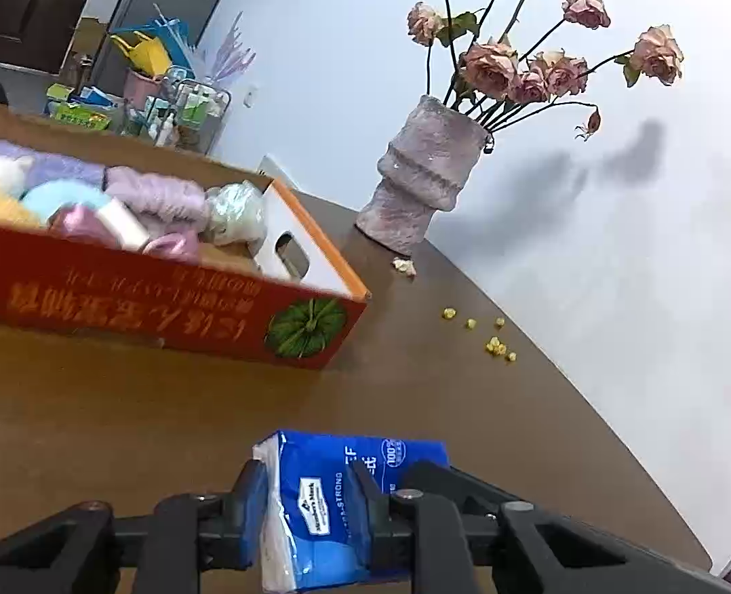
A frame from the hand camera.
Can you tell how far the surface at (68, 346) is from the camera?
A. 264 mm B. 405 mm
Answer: A
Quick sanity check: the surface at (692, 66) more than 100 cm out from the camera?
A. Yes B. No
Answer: B
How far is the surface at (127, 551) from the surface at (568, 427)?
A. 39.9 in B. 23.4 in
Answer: B
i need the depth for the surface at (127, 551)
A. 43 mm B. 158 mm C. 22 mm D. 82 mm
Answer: D
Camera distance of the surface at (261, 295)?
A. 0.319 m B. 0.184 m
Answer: A
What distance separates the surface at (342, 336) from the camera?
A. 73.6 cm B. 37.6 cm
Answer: B
